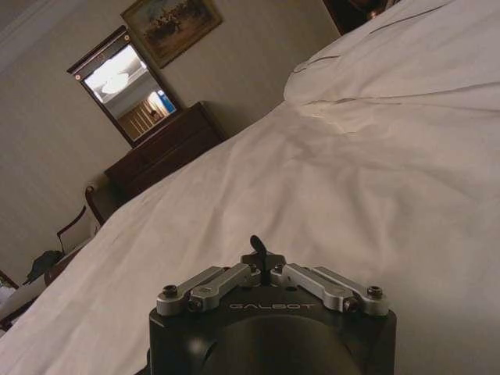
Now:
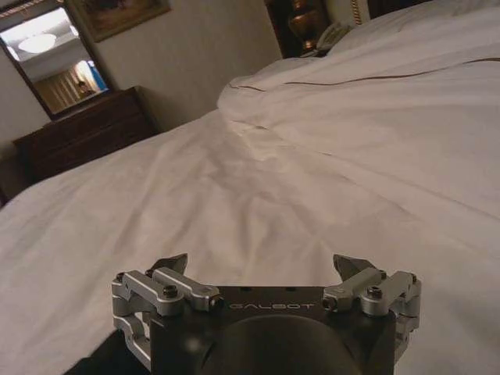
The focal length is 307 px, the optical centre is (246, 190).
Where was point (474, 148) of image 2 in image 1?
out of view
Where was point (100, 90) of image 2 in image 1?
[169, 112]
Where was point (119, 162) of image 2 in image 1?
[194, 169]
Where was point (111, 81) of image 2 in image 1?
[178, 101]
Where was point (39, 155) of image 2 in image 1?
[126, 181]
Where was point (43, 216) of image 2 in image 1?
[129, 231]
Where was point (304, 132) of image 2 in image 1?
[415, 76]
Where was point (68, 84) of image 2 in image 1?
[143, 115]
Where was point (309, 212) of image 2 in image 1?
[455, 172]
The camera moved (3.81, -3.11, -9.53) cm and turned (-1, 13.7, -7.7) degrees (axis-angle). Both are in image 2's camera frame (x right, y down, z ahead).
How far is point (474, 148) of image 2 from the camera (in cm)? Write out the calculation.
Match in image 1: out of view, so can't triangulate
Estimated depth ≈ 25.2 cm
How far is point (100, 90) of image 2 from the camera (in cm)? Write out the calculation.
Match in image 1: (169, 112)
Lens distortion: small
Corrected for the turn = (169, 112) rotated by (1, -13.7, 7.7) degrees = (97, 83)
Disparity in y = 83 - 90 = -7 px, too small to triangulate
Estimated depth ≈ 299.1 cm
